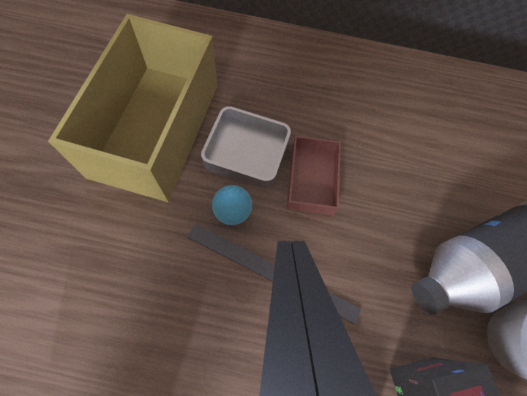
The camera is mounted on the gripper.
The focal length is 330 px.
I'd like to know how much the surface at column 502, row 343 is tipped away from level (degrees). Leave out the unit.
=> 82
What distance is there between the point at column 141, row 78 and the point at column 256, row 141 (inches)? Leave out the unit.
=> 6.4
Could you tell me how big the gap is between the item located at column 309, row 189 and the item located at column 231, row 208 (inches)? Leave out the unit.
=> 1.5
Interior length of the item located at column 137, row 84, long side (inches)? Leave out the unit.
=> 6.0
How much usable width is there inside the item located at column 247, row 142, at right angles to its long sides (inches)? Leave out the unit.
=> 2.7
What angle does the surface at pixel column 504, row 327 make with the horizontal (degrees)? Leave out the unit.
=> 84
